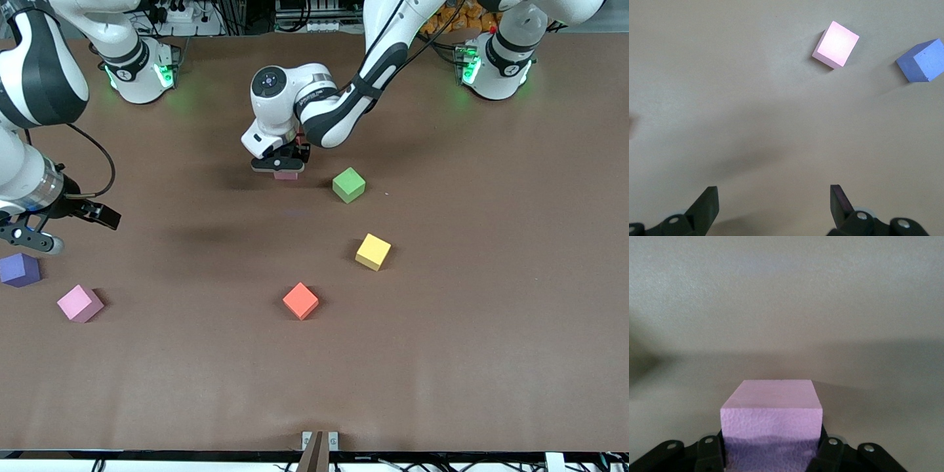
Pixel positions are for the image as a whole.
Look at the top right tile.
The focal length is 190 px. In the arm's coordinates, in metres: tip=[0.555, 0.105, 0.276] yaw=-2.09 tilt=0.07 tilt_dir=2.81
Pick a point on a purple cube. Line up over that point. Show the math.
Purple cube: pixel (922, 61)
Going straight down, the gripper lands at: (780, 122)
Error right in the image ≈ 0.278 m
Error up in the image ≈ 0.128 m
Image right, in the arm's axes = (cos(yaw), sin(yaw)) = (cos(-2.09), sin(-2.09)) = (-0.496, -0.868)
Image up, in the arm's axes = (-sin(yaw), cos(yaw)) = (0.868, -0.496)
Move = error right × image right + error up × image up = 0.278 × (-0.496, -0.868) + 0.128 × (0.868, -0.496) = (-0.027, -0.305) m
Target = tip + move = (0.555, 0.105) + (-0.027, -0.305) = (0.528, -0.200) m
Distance to move = √((-0.027)² + (-0.305)²) = 0.306 m
Lined up before moving (within 0.02 m)? 0.306 ≥ 0.02, so no
